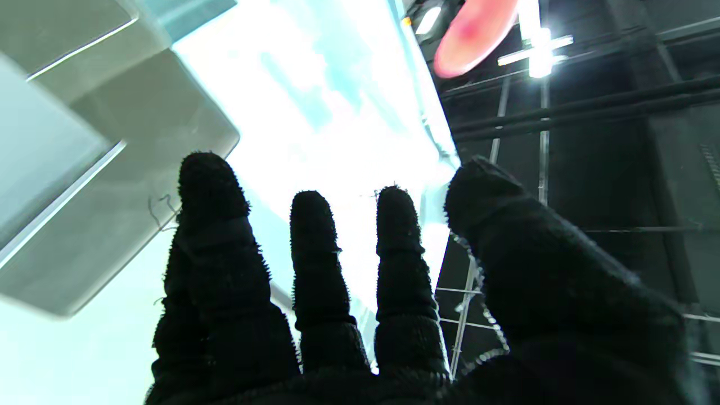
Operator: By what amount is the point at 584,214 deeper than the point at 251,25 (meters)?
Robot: Approx. 1.809 m.
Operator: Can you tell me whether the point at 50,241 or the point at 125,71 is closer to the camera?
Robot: The point at 50,241.
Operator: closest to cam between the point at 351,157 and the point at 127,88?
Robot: The point at 127,88.
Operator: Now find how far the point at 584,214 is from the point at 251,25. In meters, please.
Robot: Approx. 2.754 m.
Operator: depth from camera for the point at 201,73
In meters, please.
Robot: Approx. 0.504 m.
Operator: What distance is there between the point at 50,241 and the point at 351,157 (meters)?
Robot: Approx. 0.582 m.
